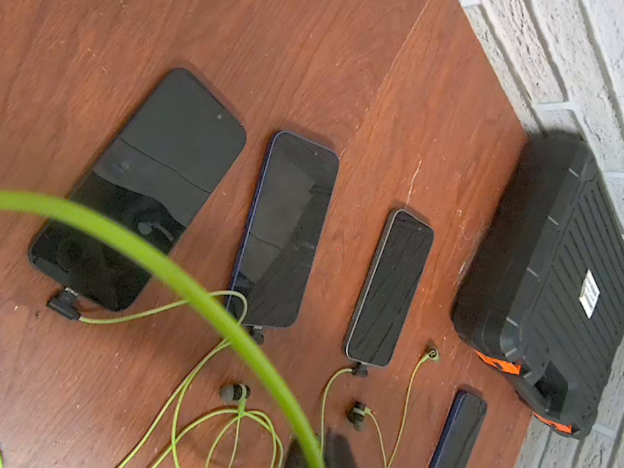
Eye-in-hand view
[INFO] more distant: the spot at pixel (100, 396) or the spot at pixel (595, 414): the spot at pixel (595, 414)
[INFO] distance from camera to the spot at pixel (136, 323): 325 millimeters
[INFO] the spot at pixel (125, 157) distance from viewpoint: 294 millimeters
